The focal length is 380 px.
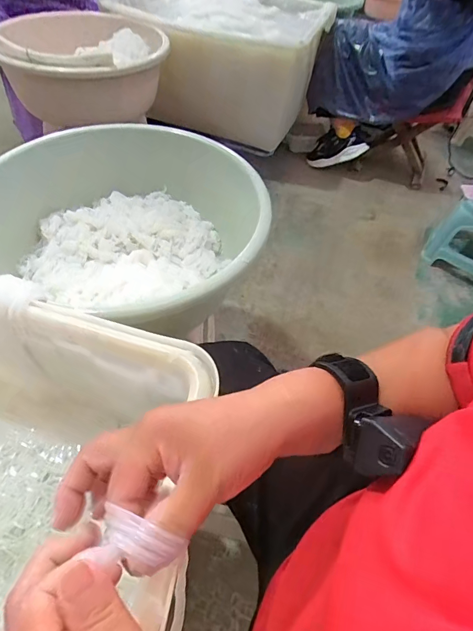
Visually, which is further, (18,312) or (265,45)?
(265,45)

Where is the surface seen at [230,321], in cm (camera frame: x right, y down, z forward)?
(-1.8, 1.5, 102.9)

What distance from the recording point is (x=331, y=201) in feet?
4.506

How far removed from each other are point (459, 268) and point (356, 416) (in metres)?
1.102

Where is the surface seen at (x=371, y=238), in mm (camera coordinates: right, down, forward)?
(466, -267, 1341)

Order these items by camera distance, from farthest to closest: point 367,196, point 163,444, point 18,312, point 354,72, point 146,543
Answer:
point 367,196, point 354,72, point 18,312, point 163,444, point 146,543

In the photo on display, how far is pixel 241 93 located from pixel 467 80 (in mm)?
690

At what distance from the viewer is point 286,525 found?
418mm

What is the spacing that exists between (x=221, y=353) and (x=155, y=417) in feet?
0.851

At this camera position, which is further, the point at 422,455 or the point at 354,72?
the point at 354,72

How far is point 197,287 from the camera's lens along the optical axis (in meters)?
0.523

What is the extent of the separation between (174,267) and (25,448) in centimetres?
35.7

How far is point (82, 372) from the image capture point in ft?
1.581

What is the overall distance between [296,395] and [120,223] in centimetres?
60.4

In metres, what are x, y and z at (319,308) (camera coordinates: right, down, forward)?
(0.239, -0.020, 1.123)

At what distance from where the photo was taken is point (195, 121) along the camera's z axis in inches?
61.05

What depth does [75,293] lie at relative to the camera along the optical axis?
61.2cm

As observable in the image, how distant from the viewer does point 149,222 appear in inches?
29.29

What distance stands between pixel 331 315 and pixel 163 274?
2.036 feet

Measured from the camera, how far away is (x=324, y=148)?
143.1 centimetres

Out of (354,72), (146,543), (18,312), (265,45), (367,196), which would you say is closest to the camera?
(146,543)

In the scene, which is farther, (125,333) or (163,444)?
(125,333)

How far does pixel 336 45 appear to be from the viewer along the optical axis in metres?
1.155
